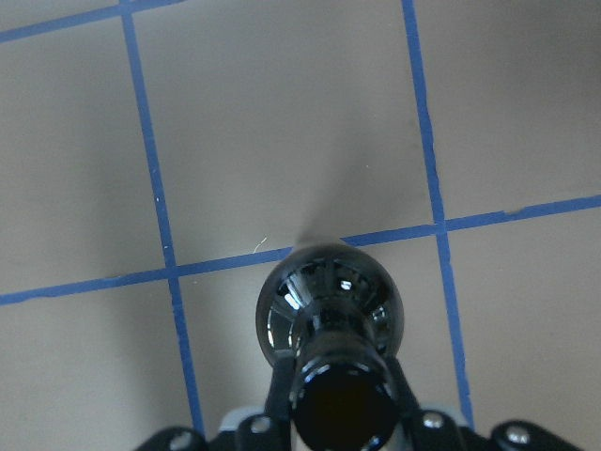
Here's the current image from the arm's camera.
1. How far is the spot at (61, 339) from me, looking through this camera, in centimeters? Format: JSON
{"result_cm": 40.7}
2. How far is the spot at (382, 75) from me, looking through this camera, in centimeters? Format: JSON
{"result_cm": 37.0}
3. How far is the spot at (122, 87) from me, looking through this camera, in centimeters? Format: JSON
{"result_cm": 39.0}
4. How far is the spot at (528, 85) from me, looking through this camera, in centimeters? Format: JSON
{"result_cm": 36.1}
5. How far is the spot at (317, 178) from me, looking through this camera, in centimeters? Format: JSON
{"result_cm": 37.9}
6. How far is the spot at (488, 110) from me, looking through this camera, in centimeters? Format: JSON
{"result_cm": 36.5}
